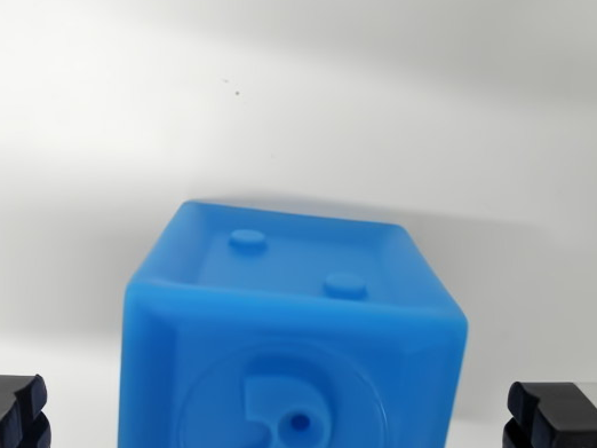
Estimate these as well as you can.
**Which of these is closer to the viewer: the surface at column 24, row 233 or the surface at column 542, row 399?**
The surface at column 542, row 399, it seems.

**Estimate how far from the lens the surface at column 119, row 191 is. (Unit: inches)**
About 5.4 in from the camera.

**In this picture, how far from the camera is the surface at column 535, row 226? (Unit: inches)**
The depth is 5.5 in.

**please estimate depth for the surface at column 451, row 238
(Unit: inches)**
It's 5.5 in away.

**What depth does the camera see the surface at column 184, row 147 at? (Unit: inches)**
It's 5.3 in away.

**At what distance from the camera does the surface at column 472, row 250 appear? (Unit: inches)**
Somewhere near 5.6 in.

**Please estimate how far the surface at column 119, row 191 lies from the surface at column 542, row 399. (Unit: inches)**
roughly 4.0 in

